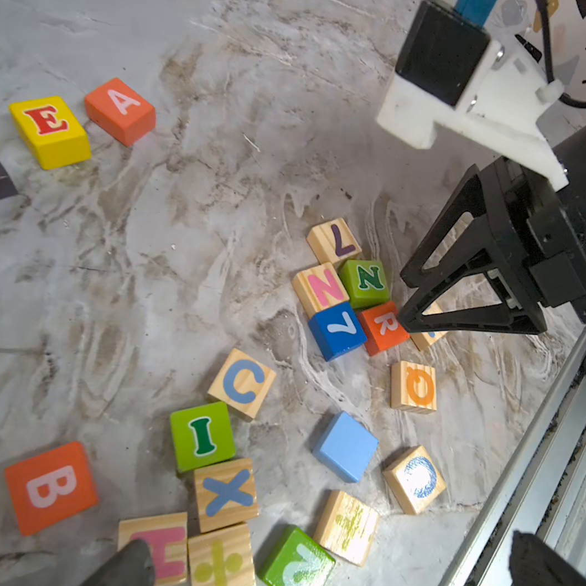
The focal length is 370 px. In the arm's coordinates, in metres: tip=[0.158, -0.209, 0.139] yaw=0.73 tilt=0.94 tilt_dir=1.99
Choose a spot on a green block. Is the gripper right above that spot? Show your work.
Green block: pixel (299, 565)
Spot straight below the gripper: (250, 537)
Offset right in the image ≈ 0.027 m
Offset up in the image ≈ -0.012 m
Image right, in the arm's axes = (cos(yaw), sin(yaw)) = (cos(0.73), sin(0.73)) = (0.745, 0.667)
Image up, in the arm's axes = (-sin(yaw), cos(yaw)) = (-0.667, 0.745)
Move = offset right × image right + offset up × image up = 0.027 × (0.745, 0.667) + (-0.012) × (-0.667, 0.745) = (0.028, 0.009) m
Target = tip + move = (0.158, -0.209) + (0.028, 0.009) = (0.186, -0.200) m
Distance to move = √(0.028² + 0.009²) = 0.029 m
Lined up (within 0.02 m)? 0.029 ≥ 0.02, so no
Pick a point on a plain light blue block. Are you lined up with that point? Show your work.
Plain light blue block: pixel (347, 447)
Spot straight below the gripper: (250, 537)
Offset right in the image ≈ 0.054 m
Offset up in the image ≈ 0.045 m
Image right, in the arm's axes = (cos(yaw), sin(yaw)) = (cos(0.73), sin(0.73)) = (0.745, 0.667)
Image up, in the arm's axes = (-sin(yaw), cos(yaw)) = (-0.667, 0.745)
Move = offset right × image right + offset up × image up = 0.054 × (0.745, 0.667) + 0.045 × (-0.667, 0.745) = (0.010, 0.070) m
Target = tip + move = (0.158, -0.209) + (0.010, 0.070) = (0.168, -0.139) m
Distance to move = √(0.010² + 0.070²) = 0.071 m
Lined up (within 0.02 m)? 0.071 ≥ 0.02, so no
